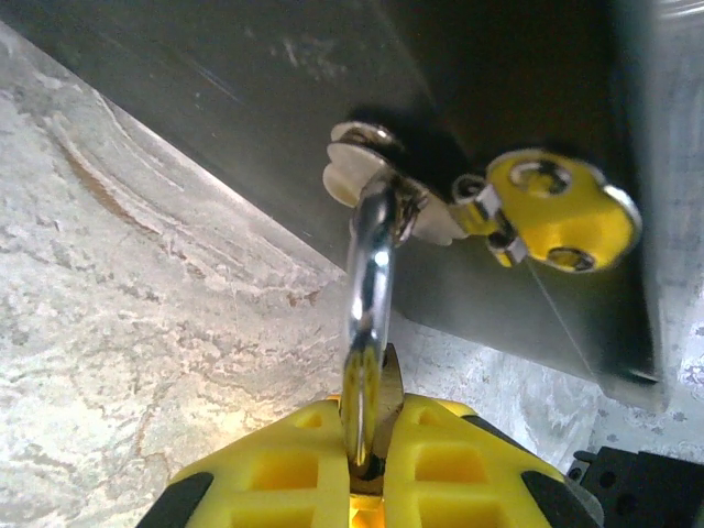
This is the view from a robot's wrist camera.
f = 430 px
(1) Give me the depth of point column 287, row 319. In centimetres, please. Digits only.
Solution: 12.4
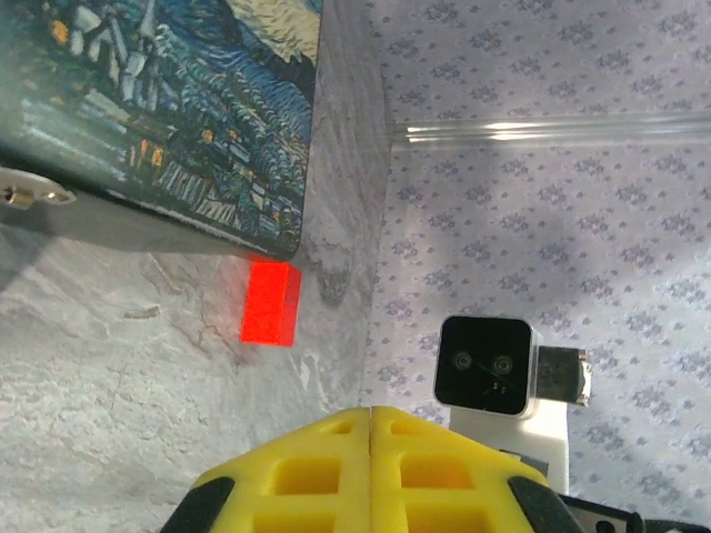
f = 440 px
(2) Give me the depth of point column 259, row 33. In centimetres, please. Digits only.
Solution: 15.3
